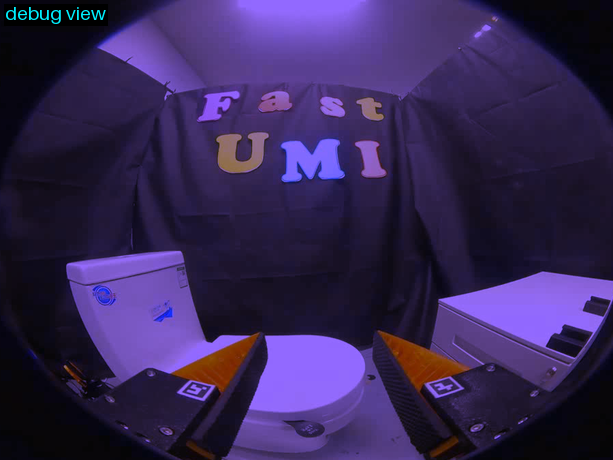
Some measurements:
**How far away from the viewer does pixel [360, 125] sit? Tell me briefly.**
The distance from the camera to pixel [360, 125] is 1.312 metres.

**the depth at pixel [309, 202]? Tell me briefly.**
The camera sees pixel [309, 202] at a depth of 1.178 metres.

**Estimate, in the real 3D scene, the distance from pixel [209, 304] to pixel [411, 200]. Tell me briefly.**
Measured in 3D, the distance from pixel [209, 304] to pixel [411, 200] is 1.262 metres.

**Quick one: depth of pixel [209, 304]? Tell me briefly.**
In camera coordinates, pixel [209, 304] has a depth of 1.028 metres.

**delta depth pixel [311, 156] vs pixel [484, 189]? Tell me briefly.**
Seen from the camera, pixel [311, 156] lies further off than pixel [484, 189] by about 0.527 metres.

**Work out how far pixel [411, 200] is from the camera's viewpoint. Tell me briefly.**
In this image, the depth of pixel [411, 200] is roughly 1.138 metres.

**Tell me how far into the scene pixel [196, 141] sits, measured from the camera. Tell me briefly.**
In this image, the depth of pixel [196, 141] is roughly 1.170 metres.

